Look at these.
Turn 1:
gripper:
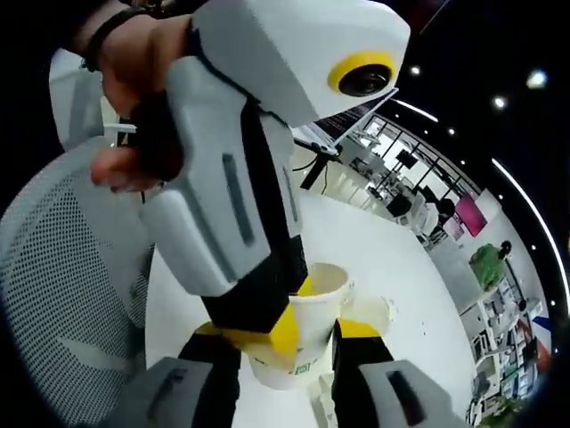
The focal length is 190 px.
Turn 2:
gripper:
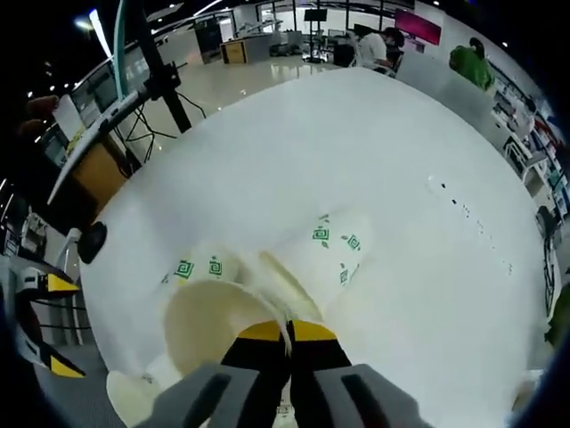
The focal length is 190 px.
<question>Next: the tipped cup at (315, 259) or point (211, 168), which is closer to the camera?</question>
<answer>The tipped cup at (315, 259)</answer>
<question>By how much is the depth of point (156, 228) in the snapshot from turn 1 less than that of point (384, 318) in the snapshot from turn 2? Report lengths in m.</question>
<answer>0.117 m</answer>
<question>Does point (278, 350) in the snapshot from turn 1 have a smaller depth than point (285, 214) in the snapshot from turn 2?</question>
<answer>Yes</answer>
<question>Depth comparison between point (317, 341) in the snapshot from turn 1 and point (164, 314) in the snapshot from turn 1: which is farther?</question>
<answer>Point (164, 314) in the snapshot from turn 1</answer>
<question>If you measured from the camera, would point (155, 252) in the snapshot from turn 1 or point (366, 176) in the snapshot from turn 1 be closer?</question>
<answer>Point (155, 252) in the snapshot from turn 1</answer>
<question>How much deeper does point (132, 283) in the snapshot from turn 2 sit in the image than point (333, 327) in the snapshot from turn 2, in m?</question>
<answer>0.026 m</answer>
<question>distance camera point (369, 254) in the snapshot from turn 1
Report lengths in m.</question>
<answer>0.478 m</answer>
